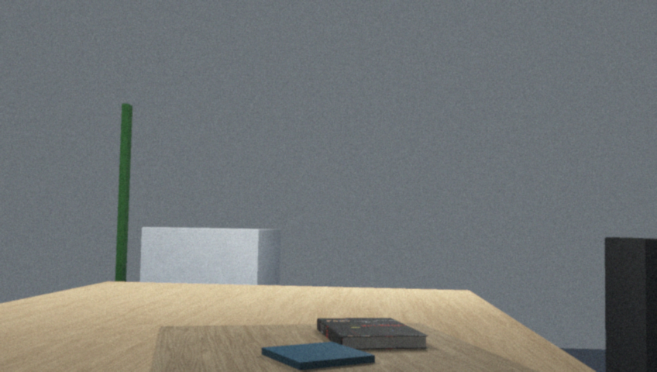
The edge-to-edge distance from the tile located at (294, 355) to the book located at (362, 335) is 6 millimetres.
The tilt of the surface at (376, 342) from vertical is 0°.
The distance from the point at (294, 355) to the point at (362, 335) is 128 millimetres.
